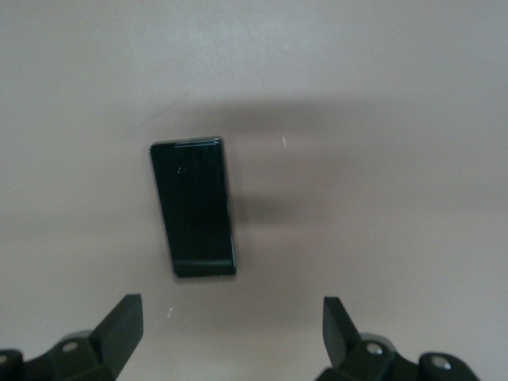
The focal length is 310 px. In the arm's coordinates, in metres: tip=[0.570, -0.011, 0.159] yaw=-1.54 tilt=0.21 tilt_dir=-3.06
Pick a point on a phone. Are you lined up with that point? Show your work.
Phone: at (189, 167)
Going straight down, the gripper lands at: (241, 198)
Gap right in the picture ≈ -0.049 m
Gap up in the picture ≈ 0.037 m
Picture right, in the arm's axes = (cos(yaw), sin(yaw)) = (cos(-1.54), sin(-1.54)) = (0.031, -1.000)
Picture up, in the arm's axes = (-sin(yaw), cos(yaw)) = (1.000, 0.031)
Move = gap right * picture right + gap up * picture up = -0.049 * (0.031, -1.000) + 0.037 * (1.000, 0.031) = (0.035, 0.050) m
Target = tip + move = (0.570, -0.011) + (0.035, 0.050) = (0.605, 0.039) m
Distance to move = sqrt(0.035^2 + 0.050^2) = 0.061 m
Lined up (within 0.02 m)? 0.061 >= 0.02, so no
